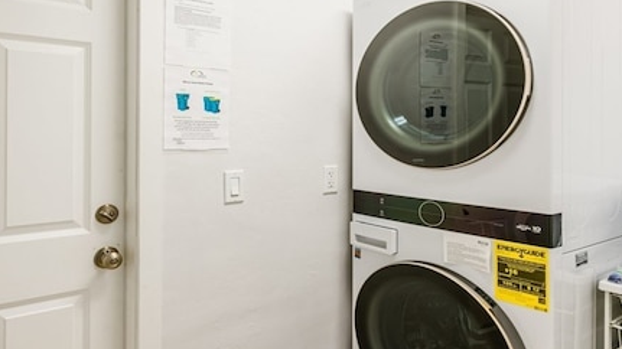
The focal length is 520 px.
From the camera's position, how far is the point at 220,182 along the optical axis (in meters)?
1.73

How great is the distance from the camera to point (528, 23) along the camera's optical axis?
139 cm

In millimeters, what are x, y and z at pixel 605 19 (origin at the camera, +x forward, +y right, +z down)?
(1533, 881, -463)

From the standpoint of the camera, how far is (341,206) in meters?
2.04

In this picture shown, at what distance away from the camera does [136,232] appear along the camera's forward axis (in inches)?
62.4

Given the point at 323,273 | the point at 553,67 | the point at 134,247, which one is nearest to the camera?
the point at 553,67

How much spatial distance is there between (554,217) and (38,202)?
4.66ft

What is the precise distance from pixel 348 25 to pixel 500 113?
2.66 ft

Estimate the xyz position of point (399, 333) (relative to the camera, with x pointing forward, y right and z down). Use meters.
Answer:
(1.79, 0.31, 0.56)

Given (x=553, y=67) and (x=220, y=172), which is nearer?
(x=553, y=67)

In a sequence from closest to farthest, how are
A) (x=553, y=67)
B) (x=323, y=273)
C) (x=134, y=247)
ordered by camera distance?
1. (x=553, y=67)
2. (x=134, y=247)
3. (x=323, y=273)

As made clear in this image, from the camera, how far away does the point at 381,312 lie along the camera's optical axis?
1.83 meters

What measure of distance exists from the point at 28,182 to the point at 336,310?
1.16 meters

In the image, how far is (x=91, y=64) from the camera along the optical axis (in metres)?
1.58

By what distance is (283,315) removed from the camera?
6.24 ft

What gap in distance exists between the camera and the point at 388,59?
177cm

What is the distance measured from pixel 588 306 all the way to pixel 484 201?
1.42 ft

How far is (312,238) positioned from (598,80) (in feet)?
3.57

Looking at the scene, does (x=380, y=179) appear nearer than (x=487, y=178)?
No

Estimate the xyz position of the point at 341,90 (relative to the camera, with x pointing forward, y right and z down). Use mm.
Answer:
(2024, 119, -323)

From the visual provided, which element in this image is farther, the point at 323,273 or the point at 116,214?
the point at 323,273

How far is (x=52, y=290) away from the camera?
5.02 ft

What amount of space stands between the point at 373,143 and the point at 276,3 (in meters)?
0.59
